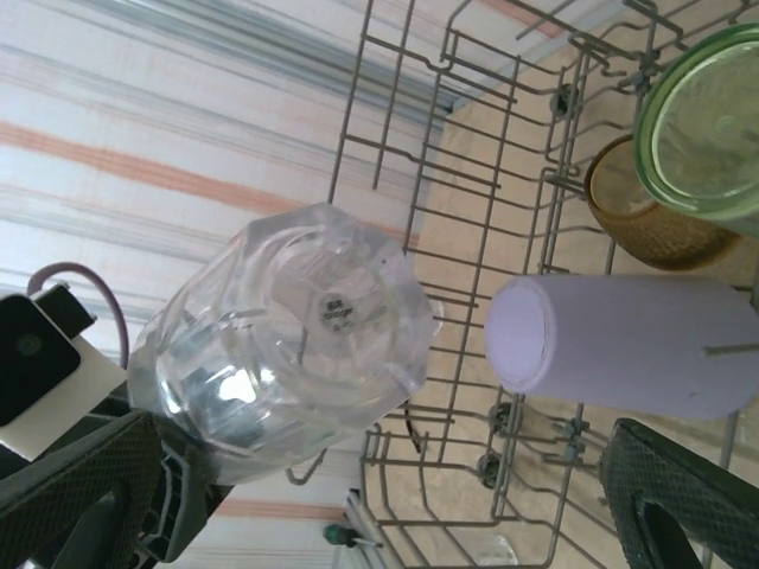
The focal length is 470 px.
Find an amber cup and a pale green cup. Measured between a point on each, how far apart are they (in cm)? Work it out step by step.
Amber cup: pixel (651, 227), depth ≈ 24.6 cm
Pale green cup: pixel (707, 119), depth ≈ 15.5 cm
Offset across the image ≈ 4.3 cm
Depth offset = 24.6 − 15.5 = 9.1 cm
Total distance = √(offset across the image² + depth offset²) = √(4.3² + 9.1²) = 10.1 cm
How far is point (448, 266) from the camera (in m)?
0.69
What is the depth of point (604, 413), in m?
0.37
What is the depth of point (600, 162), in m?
0.26
